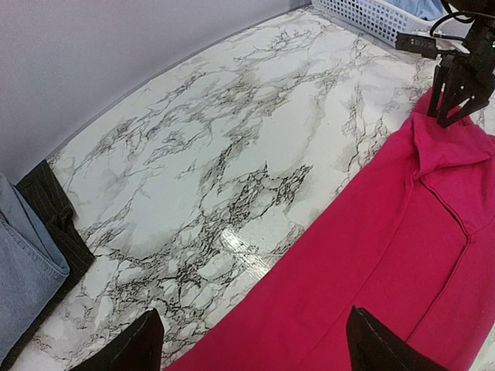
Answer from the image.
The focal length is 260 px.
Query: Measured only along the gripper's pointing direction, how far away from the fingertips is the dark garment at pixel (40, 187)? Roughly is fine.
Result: 21cm
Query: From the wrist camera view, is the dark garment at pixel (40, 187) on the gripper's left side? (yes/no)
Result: yes
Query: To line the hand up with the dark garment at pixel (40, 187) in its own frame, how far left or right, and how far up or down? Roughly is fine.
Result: 31cm left, 3cm down
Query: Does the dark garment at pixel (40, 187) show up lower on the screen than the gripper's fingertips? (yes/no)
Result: no
